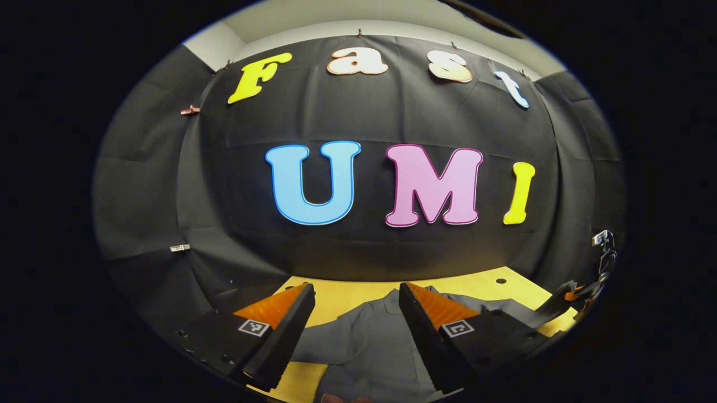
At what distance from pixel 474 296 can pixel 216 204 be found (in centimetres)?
116.7

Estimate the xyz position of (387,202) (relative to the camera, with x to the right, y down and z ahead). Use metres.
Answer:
(0.099, -0.008, 0.594)

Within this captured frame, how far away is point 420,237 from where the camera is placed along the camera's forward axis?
2.021ft

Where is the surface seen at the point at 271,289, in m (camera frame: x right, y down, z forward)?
(-0.438, 0.480, 0.732)

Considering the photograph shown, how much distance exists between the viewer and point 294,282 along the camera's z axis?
719 mm

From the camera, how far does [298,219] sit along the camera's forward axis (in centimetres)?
61.6

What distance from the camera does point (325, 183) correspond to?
1.930 ft

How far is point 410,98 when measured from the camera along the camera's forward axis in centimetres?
51.8

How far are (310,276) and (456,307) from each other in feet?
2.568

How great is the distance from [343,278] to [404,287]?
0.673m

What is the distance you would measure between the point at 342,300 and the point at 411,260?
32.5 cm

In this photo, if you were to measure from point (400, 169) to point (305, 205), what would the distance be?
349 millimetres

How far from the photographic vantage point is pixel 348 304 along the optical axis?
56.9 centimetres

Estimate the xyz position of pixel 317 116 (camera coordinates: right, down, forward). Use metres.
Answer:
(-0.140, -0.349, 0.539)

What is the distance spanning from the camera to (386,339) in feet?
1.165

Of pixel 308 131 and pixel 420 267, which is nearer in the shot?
pixel 308 131

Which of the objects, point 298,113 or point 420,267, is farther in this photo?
point 420,267

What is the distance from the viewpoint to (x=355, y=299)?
1.982 feet

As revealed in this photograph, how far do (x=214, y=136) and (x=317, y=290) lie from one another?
892 millimetres

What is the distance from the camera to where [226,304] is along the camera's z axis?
1.823ft

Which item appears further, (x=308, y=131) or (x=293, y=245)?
(x=293, y=245)
